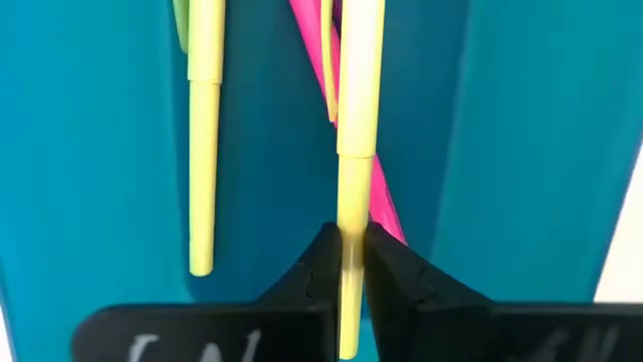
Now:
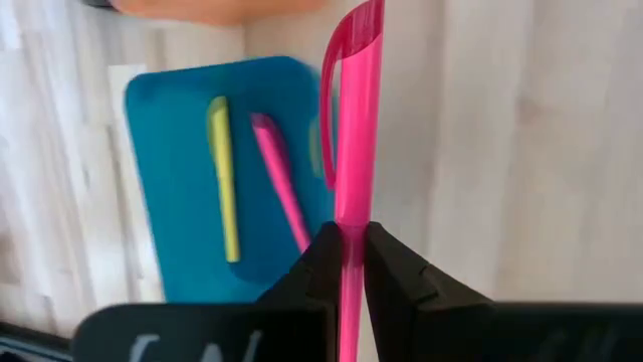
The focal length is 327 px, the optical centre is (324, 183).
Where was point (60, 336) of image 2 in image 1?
out of view
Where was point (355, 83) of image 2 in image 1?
moved
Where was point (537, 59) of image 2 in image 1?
out of view
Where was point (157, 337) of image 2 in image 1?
on the gripper
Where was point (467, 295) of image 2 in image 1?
on the gripper
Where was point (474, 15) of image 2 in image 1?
out of view
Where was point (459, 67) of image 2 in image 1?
out of view
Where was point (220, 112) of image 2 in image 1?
out of view
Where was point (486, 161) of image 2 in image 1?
out of view
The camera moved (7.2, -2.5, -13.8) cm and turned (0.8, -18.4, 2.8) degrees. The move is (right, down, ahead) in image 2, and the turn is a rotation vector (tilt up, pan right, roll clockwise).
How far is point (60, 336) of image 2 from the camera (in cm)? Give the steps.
Match in image 1: out of view, so can't triangulate
Estimated depth ≈ 38.2 cm
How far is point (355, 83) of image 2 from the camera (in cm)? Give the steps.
Match in image 1: it moved, so can't triangulate
Estimated depth ≈ 8.5 cm
